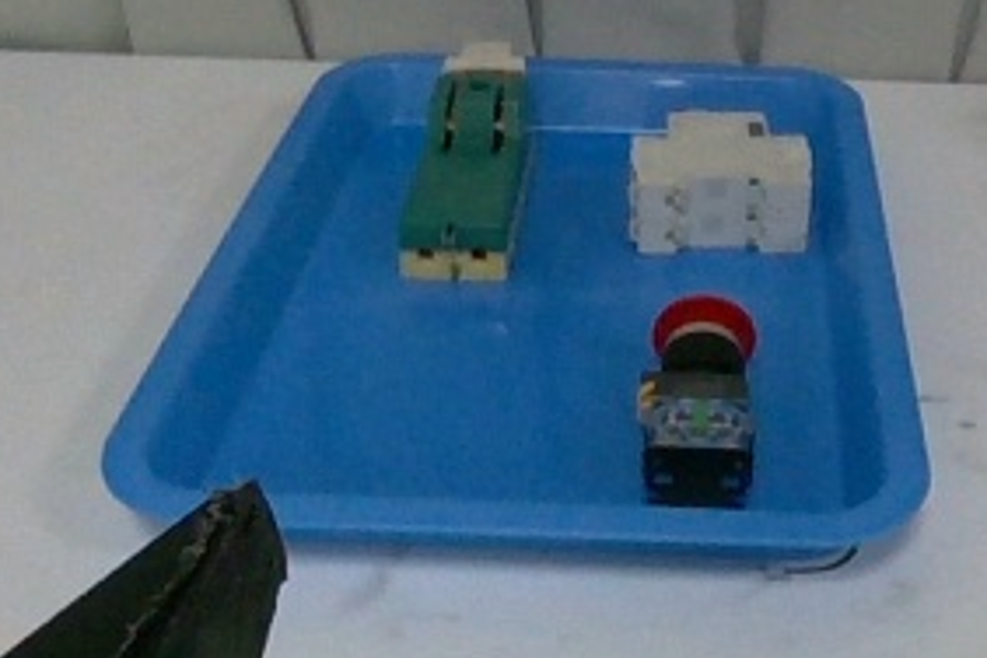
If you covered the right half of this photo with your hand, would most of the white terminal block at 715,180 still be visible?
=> No.
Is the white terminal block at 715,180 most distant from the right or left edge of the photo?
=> Left.
